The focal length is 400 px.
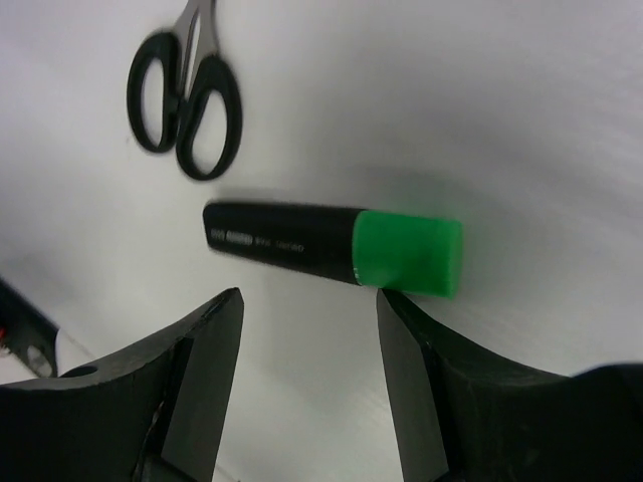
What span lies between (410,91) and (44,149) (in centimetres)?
22.2

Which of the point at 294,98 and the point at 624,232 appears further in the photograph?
the point at 294,98

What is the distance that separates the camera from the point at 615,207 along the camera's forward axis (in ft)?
0.344

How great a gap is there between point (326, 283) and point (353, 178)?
1.84 inches

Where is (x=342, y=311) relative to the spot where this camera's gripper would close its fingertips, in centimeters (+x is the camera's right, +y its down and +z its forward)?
(1.3, 0.9, 1.6)

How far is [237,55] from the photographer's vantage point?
14.5 cm

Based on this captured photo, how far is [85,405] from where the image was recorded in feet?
0.174

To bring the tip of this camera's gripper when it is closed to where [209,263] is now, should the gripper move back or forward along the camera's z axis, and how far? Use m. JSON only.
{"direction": "forward", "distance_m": 0.046}

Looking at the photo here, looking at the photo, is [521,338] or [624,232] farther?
[521,338]

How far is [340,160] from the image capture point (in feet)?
0.459

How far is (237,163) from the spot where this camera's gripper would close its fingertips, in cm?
6.2

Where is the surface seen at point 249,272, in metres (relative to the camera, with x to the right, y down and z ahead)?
(-0.034, 0.013, 0.184)

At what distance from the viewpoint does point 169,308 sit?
22.7 cm

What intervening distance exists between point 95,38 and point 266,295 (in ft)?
0.461

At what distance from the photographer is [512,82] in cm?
10.6

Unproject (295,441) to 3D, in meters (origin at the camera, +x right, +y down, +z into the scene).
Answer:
(-0.015, 0.107, 0.214)

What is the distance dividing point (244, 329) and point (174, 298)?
5.0 centimetres

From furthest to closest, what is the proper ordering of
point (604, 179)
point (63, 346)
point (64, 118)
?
point (63, 346), point (64, 118), point (604, 179)

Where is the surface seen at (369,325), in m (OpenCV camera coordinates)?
(0.018, 0.033, 0.161)

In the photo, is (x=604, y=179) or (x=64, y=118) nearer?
(x=604, y=179)

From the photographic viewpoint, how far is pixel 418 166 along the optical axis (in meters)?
0.127

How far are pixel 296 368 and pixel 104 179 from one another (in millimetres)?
144

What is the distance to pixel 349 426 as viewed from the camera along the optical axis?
0.188 m

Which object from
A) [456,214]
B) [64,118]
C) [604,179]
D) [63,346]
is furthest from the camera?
[63,346]

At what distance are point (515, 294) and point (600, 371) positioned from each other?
9.9cm

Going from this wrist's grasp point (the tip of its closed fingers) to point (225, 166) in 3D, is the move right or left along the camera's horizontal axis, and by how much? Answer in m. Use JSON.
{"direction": "left", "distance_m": 0.035}

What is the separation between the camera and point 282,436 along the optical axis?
0.718ft
